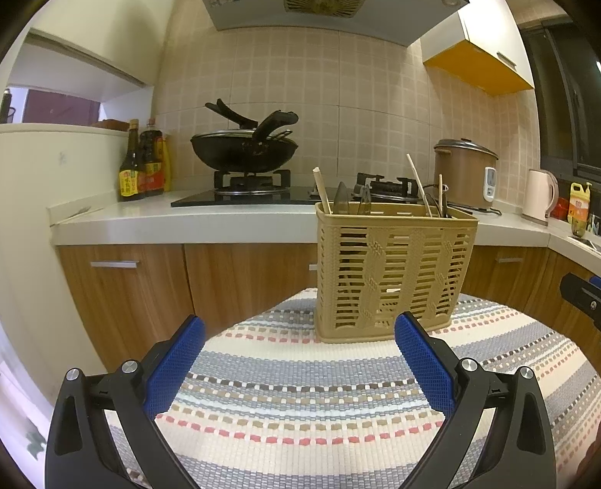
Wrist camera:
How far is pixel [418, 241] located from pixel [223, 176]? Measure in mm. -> 613
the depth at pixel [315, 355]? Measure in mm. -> 242
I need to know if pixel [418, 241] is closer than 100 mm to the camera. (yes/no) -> No.
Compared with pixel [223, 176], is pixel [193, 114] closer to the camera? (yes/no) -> No.
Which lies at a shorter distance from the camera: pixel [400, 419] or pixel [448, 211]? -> pixel [400, 419]
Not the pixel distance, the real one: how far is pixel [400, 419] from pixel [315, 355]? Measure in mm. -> 119
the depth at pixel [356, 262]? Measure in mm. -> 227
